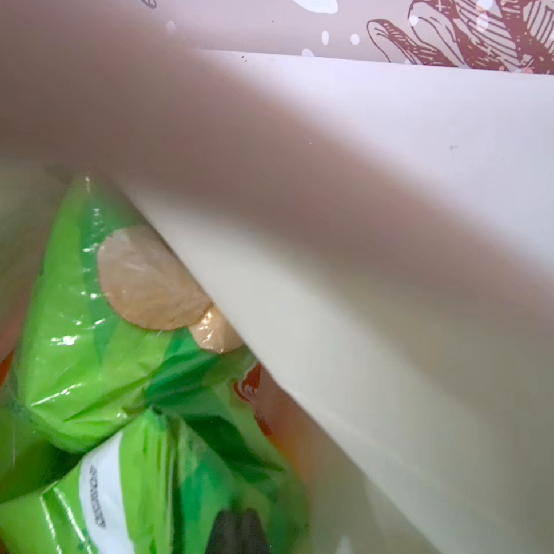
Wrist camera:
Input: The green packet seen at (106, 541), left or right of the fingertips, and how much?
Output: left by 4.2cm
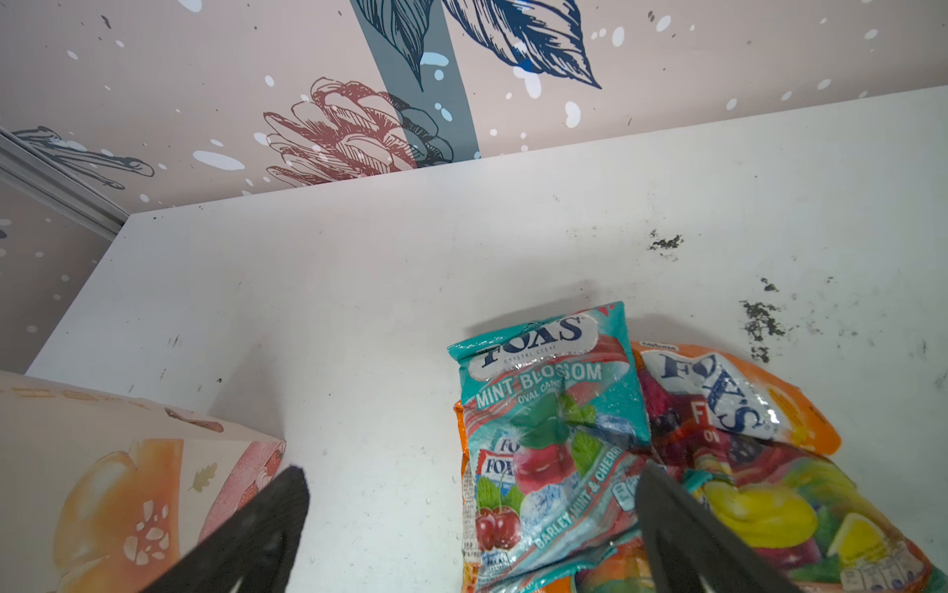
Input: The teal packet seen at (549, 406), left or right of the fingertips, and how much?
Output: right by 4.9cm
